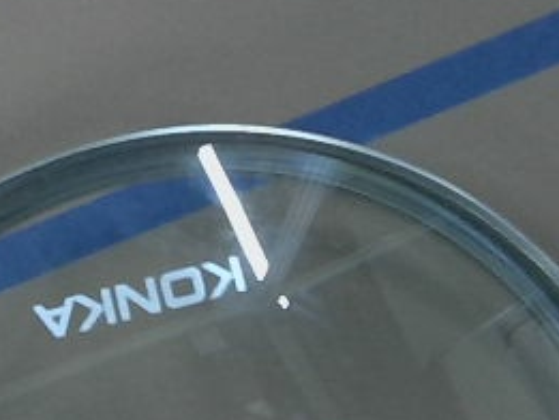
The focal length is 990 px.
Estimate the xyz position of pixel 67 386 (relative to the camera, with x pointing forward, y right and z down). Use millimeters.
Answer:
(196, -42, 35)

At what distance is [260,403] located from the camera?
0.199 m

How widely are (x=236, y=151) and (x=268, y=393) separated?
0.159 feet

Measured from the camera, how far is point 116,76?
0.656 feet

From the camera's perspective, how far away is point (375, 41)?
0.204 meters

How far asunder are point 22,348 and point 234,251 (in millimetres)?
47

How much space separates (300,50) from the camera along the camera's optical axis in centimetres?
20.3

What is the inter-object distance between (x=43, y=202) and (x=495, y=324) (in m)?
0.093

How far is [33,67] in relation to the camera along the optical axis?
19.9cm

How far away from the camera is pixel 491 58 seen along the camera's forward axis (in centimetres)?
20.5

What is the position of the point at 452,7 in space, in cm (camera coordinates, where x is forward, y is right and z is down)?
(20.5, 3.5, -4.1)

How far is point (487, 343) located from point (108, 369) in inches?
2.95

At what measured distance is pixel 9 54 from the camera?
198mm

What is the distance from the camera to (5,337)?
0.196 meters

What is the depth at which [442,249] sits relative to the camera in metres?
0.200

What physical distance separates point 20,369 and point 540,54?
122 millimetres

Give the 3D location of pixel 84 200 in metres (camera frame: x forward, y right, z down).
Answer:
(0.197, -0.039, -0.002)
